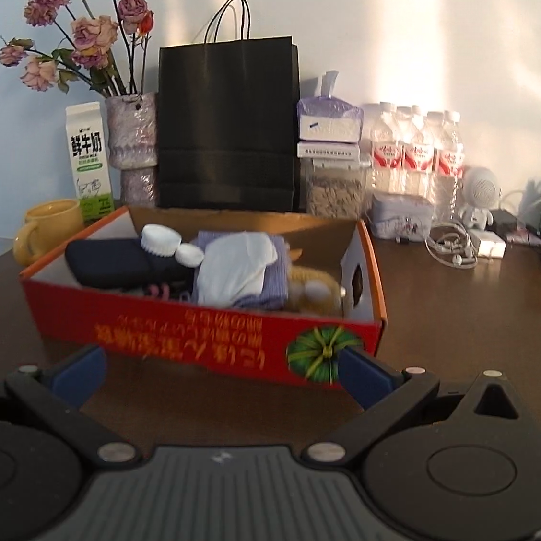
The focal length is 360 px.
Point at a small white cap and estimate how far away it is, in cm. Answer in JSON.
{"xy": [159, 241], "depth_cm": 35.5}
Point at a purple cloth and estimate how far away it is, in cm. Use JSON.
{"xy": [274, 295], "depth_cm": 28.9}
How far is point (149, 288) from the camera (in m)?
0.339
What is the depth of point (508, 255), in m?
0.481
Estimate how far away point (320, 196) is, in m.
0.580
